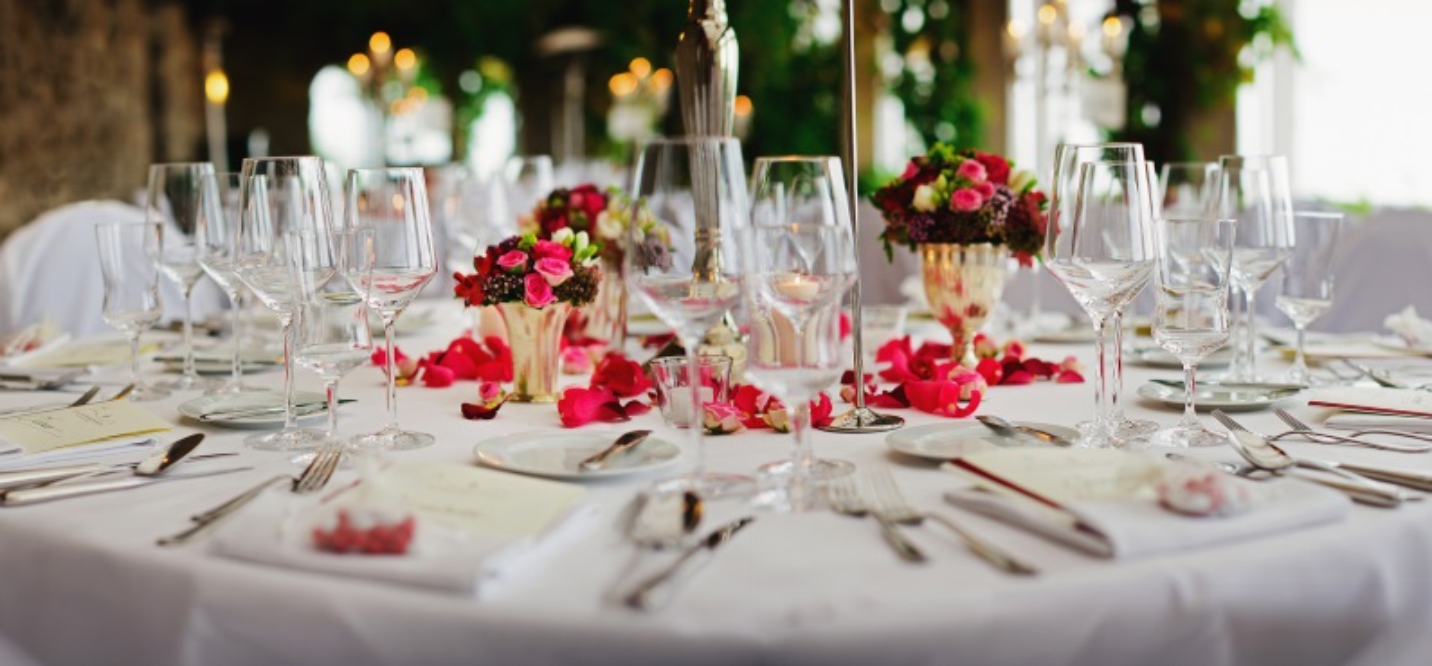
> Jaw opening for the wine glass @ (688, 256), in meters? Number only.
0.08
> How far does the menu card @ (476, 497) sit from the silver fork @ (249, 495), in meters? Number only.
0.16
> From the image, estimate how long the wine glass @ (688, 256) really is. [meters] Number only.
0.24
